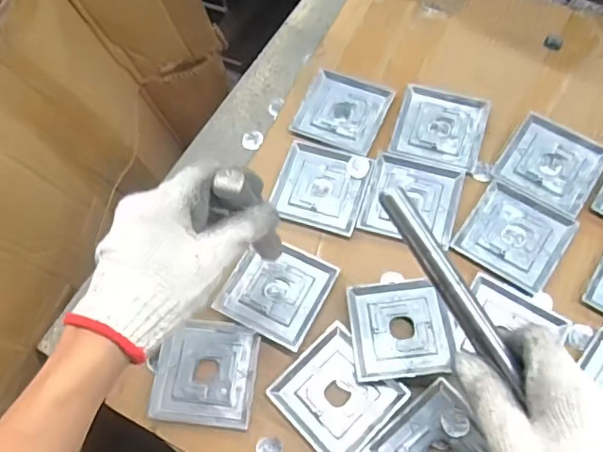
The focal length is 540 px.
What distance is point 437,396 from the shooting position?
465mm

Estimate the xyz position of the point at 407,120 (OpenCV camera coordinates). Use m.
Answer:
(0.114, -0.114, 0.585)

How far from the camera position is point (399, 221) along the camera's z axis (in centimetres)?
37.5

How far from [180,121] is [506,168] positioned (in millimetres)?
477

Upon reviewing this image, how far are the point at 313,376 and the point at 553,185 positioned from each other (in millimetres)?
304

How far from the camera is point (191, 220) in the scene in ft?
1.250

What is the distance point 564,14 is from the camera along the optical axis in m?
0.637

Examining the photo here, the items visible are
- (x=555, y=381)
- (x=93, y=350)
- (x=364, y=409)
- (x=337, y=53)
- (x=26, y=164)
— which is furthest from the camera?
(x=337, y=53)

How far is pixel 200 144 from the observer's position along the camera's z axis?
23.53 inches

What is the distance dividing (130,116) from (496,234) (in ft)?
1.606

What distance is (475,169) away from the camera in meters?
0.557

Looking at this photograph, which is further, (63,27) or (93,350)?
(63,27)

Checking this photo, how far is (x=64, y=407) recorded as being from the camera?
333 millimetres

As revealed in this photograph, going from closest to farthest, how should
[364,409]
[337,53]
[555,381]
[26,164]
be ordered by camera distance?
[555,381], [364,409], [26,164], [337,53]

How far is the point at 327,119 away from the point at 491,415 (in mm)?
363

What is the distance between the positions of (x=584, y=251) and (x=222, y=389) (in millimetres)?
355

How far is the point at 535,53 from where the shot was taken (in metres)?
0.619

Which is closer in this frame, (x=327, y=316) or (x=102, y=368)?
(x=102, y=368)

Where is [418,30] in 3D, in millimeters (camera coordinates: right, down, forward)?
(139, -231, 643)

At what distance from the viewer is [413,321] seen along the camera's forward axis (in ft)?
1.604

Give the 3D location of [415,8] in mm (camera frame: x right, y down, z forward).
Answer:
(136, -261, 653)

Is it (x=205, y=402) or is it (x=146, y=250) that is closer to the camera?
(x=146, y=250)

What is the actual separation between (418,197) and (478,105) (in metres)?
0.130
